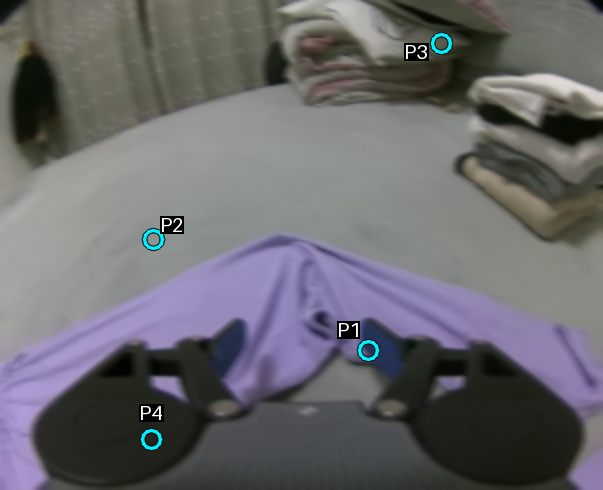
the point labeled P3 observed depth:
21.6 inches.
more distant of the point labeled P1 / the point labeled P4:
The point labeled P1.
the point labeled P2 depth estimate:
12.1 inches.
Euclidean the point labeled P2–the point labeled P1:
11.4 inches.
